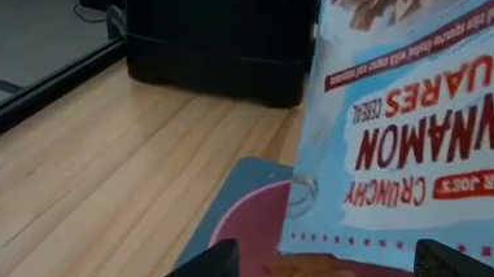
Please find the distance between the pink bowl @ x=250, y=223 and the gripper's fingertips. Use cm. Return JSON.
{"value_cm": 18.8}
